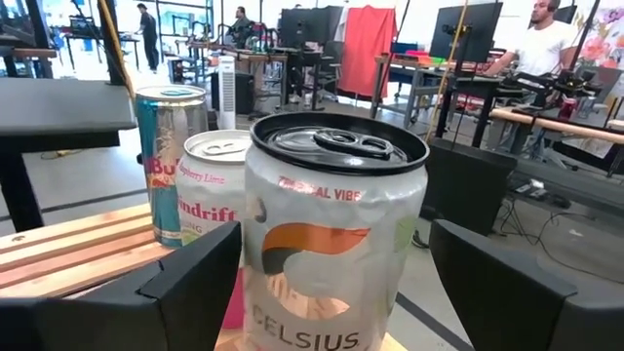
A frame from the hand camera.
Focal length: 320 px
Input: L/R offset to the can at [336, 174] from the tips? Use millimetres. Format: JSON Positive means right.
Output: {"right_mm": -3}
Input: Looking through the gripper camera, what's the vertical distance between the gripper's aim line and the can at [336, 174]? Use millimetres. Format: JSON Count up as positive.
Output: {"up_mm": 28}
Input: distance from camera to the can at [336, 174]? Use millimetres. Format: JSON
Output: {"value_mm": 82}
